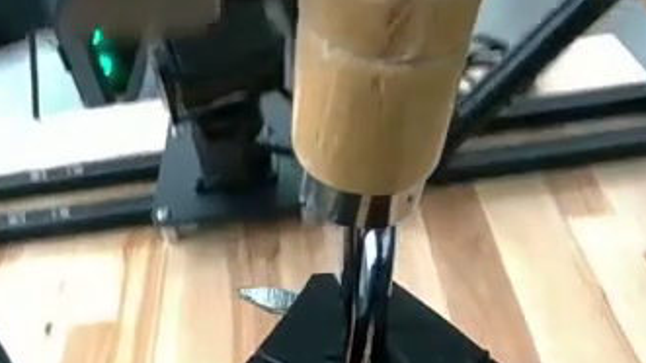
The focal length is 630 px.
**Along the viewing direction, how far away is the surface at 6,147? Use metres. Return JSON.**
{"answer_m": 0.601}

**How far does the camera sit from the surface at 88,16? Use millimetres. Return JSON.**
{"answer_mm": 78}

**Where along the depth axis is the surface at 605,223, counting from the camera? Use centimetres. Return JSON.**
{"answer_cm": 44.7}

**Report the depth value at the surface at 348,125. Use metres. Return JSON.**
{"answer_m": 0.075}

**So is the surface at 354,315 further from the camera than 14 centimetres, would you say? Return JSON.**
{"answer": false}

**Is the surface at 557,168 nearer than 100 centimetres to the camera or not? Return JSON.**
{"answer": true}

